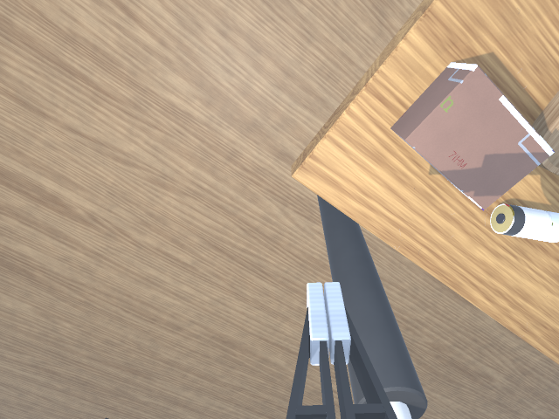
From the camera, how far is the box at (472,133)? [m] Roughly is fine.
0.19 m.
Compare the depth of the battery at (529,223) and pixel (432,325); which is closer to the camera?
Should be the battery at (529,223).
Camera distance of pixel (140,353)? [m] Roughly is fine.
I'd say 1.56 m.
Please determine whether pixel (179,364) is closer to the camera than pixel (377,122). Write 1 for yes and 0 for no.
0
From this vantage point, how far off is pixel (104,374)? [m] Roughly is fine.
Depth: 1.65 m.
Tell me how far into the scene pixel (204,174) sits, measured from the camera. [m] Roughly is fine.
It's 1.09 m away.
